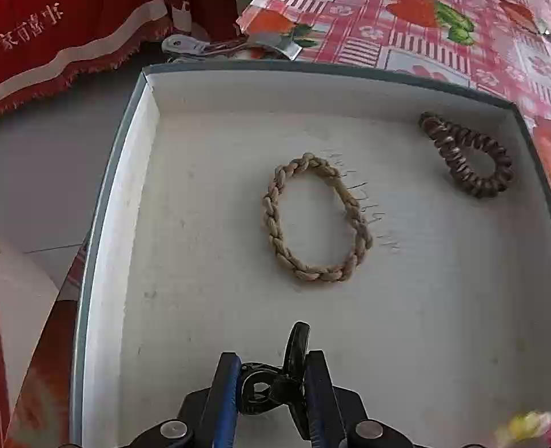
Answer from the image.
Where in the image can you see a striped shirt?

striped shirt not found

I'd like the distance from the camera to the shallow white box near x=132, y=178. [cm] Round it. Say it as you would aloud.

sixteen centimetres

